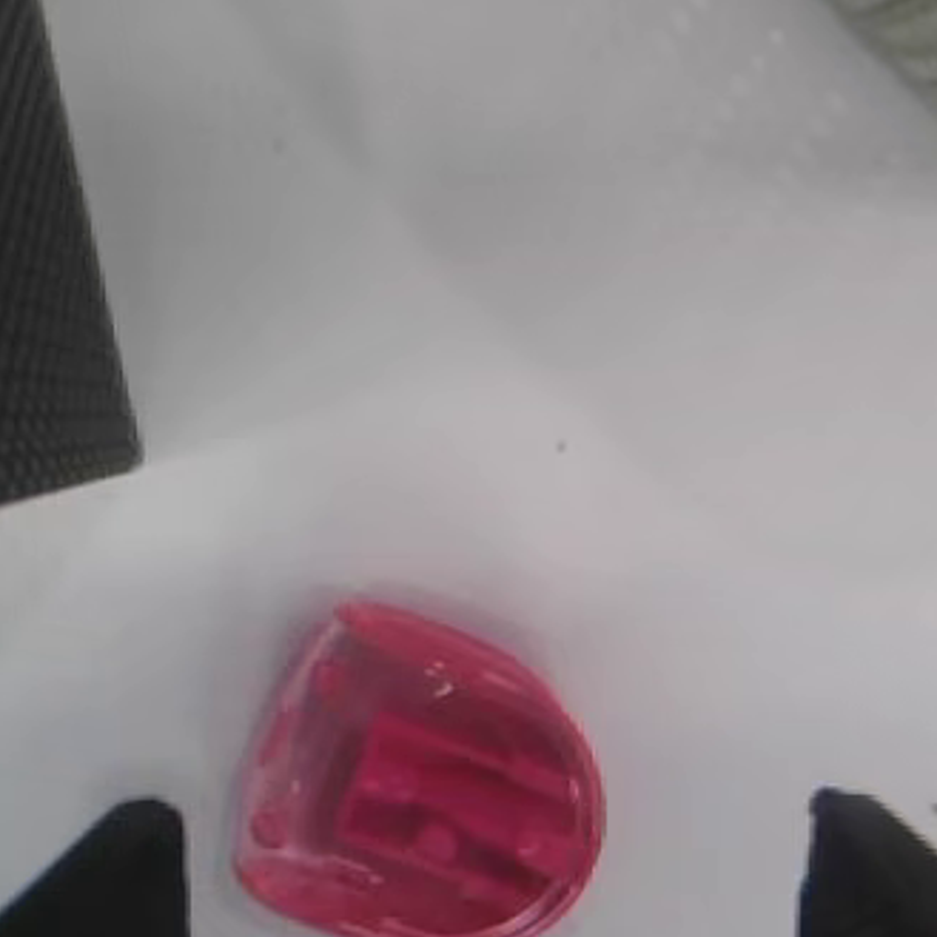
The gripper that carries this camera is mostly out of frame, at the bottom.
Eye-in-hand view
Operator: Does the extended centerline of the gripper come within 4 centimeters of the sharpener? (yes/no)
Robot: Yes
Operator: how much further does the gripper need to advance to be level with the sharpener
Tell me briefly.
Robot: 3.4 centimeters forward.
